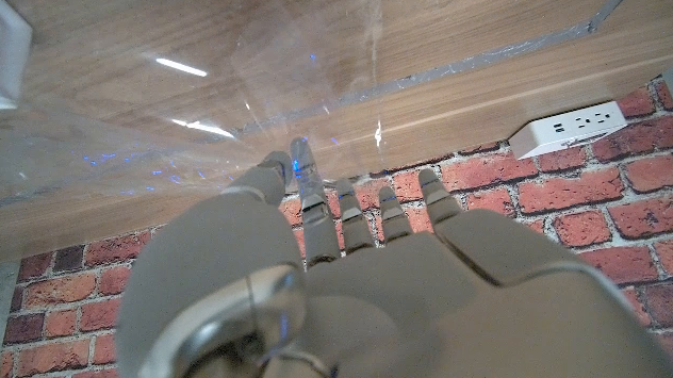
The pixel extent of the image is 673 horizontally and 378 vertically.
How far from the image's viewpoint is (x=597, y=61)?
0.987ft

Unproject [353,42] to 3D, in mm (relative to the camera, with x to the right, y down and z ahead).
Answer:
(14, -113, 201)

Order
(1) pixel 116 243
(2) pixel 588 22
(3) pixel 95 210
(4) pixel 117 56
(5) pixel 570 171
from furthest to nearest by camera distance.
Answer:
(1) pixel 116 243, (5) pixel 570 171, (3) pixel 95 210, (2) pixel 588 22, (4) pixel 117 56

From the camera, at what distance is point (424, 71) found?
0.254 meters

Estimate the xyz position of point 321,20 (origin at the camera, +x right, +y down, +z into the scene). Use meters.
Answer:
(-0.012, -0.114, 0.178)

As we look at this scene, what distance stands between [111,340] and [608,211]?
1085 mm

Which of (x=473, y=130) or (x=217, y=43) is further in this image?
(x=473, y=130)

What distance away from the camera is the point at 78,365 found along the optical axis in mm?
533

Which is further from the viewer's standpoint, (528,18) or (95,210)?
(95,210)

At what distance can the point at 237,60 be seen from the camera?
0.194 meters

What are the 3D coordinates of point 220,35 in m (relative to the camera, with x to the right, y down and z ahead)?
(-0.084, -0.102, 0.172)

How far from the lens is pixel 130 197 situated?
39.2cm

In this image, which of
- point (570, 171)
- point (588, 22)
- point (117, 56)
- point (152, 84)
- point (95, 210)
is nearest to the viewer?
point (117, 56)

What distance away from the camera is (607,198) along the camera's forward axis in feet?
1.535

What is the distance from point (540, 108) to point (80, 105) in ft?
1.927

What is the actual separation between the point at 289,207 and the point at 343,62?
0.371m

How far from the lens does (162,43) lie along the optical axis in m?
0.168

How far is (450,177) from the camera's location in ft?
1.677

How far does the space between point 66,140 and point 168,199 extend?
0.210 meters

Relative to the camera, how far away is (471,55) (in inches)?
9.67

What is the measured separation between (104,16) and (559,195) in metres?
0.684

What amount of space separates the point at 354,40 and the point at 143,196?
1.362 ft

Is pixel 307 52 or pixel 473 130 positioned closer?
pixel 307 52
